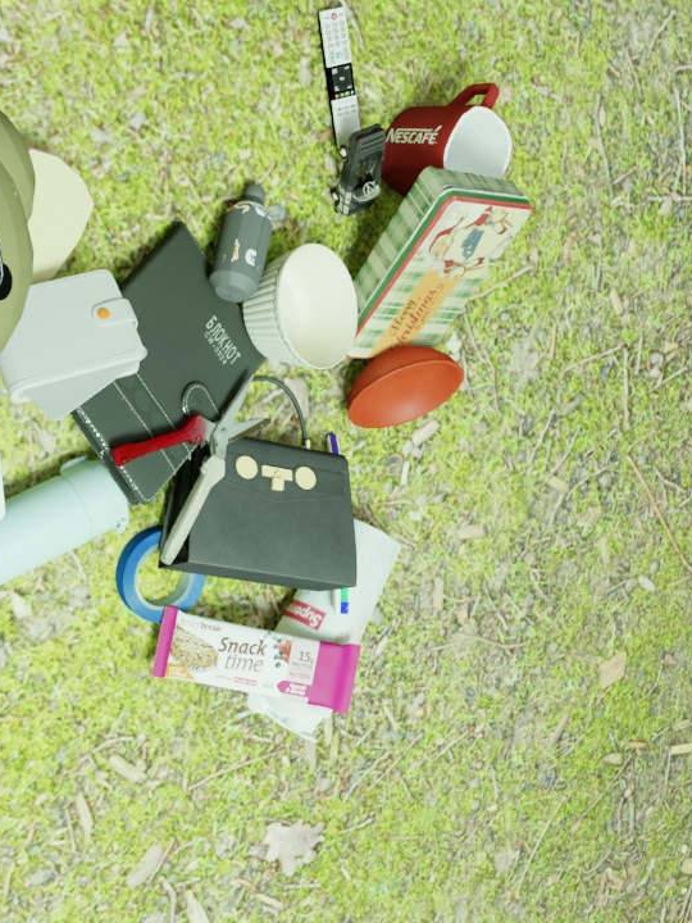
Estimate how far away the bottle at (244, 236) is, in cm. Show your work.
Opposite edges: (255, 183), (230, 302)
Real size parallel to the image plane: about 11.0 cm
Apparent size = sqrt((255 - 230)^2 + (302 - 183)^2) = 122 px
Focal length: about 1180 px
Distance = focal length * real size / apparent size = 1180 * 11.0 / 122 = 106.4 cm
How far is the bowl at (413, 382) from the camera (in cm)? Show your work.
Opposite edges: (347, 416), (456, 362)
Real size parallel to the image plane: about 12.2 cm
Apparent size = sqrt((456 - 347)^2 + (416 - 362)^2) = 122 px
Distance = focal length * real size / apparent size = 1180 * 12.2 / 122 = 118.0 cm
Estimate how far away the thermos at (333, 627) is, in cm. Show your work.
Opposite edges: (367, 523), (280, 725)
Real size parallel to the image plane: about 22.6 cm
Apparent size = sqrt((367 - 280)^2 + (725 - 523)^2) = 220 px
Distance = focal length * real size / apparent size = 1180 * 22.6 / 220 = 121.2 cm
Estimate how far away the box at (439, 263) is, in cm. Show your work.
Opposite edges: (487, 177), (362, 358)
Real size parallel to the image plane: about 20.9 cm
Apparent size = sqrt((487 - 362)^2 + (358 - 177)^2) = 220 px
Distance = focal length * real size / apparent size = 1180 * 20.9 / 220 = 112.1 cm
